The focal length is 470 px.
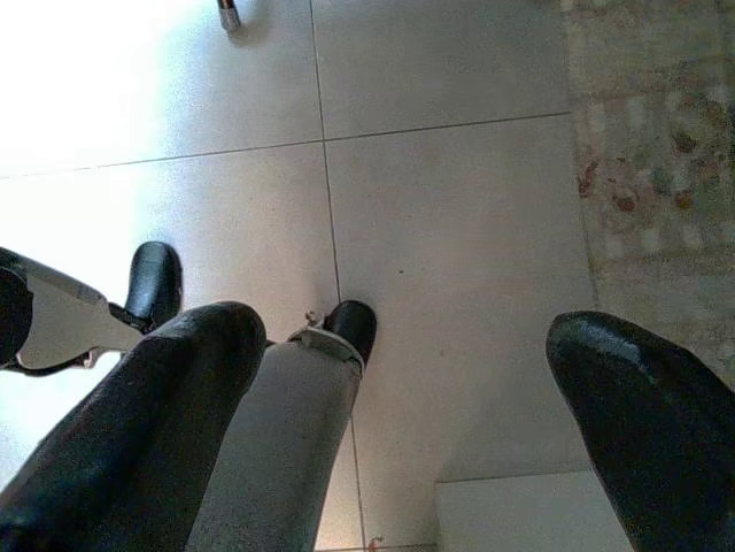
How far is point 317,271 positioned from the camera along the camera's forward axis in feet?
2.131

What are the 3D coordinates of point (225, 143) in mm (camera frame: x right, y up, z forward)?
(-199, 182, 647)

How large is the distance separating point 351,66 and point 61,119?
0.421 meters

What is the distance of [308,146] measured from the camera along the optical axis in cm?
64.2

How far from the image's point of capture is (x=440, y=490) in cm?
64.1

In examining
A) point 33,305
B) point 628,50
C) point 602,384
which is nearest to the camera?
point 602,384

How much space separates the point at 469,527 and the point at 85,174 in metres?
0.696

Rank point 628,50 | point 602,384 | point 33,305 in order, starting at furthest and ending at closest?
point 628,50 → point 33,305 → point 602,384

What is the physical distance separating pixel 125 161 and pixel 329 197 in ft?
0.967

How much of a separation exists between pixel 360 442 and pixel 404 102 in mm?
477

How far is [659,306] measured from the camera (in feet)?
2.095

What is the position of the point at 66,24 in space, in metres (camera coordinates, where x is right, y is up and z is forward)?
(-0.427, 0.351, 0.651)

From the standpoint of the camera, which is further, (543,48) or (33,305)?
(543,48)

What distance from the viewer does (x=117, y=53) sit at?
25.55 inches

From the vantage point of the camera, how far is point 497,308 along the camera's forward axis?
0.643 metres

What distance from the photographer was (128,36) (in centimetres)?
64.7

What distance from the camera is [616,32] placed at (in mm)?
624

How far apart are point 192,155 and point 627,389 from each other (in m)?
0.669

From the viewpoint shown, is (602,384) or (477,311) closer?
(602,384)

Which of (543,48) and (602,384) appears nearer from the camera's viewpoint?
(602,384)

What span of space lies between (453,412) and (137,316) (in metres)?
0.445

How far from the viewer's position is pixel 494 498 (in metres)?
0.605

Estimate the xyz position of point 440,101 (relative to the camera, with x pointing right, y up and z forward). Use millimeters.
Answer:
(99, 234, 631)
